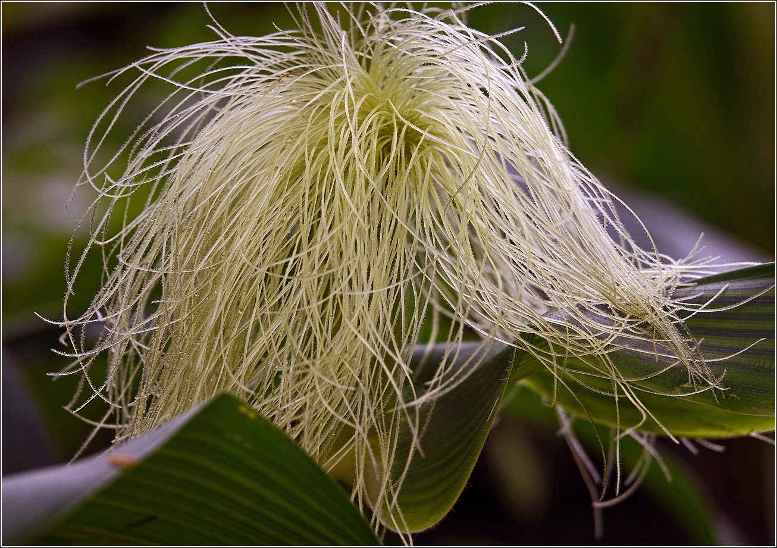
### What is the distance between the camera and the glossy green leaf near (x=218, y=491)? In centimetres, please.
12.7 cm

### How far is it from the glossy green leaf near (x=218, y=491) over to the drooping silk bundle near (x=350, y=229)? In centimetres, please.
6.2 cm

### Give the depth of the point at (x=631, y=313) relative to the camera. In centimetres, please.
16.1 cm

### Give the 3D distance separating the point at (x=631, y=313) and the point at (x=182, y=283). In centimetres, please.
9.3 cm

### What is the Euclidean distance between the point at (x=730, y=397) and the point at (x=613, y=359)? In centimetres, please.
2.5 cm

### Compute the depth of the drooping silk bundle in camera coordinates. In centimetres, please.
16.6 cm

